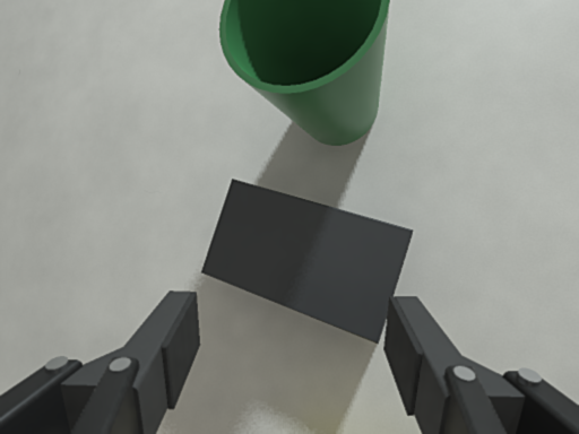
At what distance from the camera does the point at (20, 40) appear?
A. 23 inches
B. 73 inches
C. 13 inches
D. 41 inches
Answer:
C
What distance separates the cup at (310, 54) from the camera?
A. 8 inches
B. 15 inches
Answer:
A
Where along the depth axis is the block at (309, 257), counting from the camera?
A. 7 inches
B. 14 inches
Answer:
A
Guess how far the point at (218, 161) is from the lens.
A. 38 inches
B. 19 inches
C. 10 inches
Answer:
C
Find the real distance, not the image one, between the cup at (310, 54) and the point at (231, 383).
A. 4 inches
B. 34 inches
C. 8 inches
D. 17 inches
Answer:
C
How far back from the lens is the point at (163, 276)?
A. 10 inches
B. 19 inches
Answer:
A
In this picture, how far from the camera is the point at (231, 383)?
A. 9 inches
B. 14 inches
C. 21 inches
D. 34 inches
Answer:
A
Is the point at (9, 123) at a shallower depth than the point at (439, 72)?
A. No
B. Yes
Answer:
A
